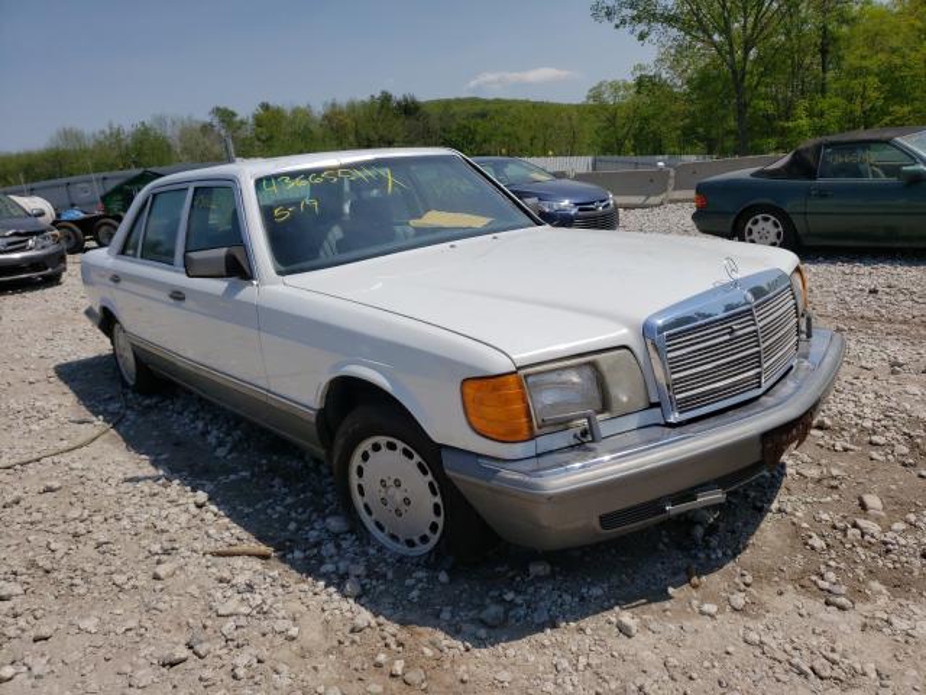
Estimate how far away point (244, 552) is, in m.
3.320
